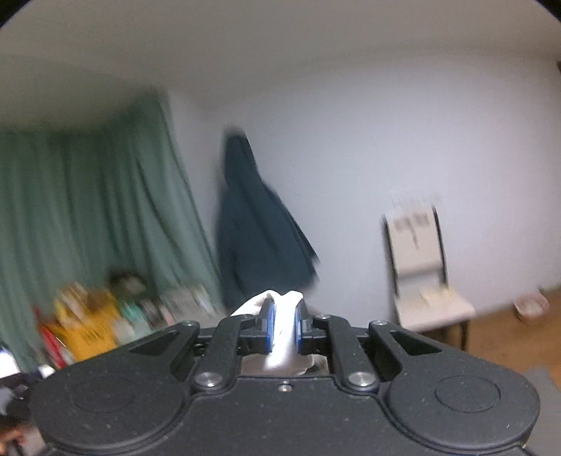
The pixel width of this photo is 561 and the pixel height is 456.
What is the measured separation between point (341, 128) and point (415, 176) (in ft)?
1.990

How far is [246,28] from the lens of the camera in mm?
785

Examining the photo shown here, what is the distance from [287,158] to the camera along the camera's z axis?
1.763m

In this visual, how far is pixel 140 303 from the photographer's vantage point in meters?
1.462

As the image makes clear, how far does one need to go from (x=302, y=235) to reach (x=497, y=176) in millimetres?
1554

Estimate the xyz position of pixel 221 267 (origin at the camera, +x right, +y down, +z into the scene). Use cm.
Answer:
(-39.7, 14.2, 153.5)

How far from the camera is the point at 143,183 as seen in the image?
4.791 ft

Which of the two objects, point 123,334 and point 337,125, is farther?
point 337,125

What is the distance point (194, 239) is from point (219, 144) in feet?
2.628

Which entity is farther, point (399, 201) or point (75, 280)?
point (399, 201)

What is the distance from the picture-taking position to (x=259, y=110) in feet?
5.341

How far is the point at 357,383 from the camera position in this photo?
0.175 feet

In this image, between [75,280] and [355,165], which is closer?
[75,280]

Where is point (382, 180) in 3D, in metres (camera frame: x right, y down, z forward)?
(0.639, -0.430, 1.637)

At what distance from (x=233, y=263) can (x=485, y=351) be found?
1931mm

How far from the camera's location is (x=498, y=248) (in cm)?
145.9

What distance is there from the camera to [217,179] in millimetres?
1745

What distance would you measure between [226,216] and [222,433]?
5.116 feet

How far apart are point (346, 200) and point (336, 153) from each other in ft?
1.084

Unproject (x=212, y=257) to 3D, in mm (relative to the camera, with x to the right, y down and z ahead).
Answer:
(-447, 83, 1520)

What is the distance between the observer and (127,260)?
1579 mm
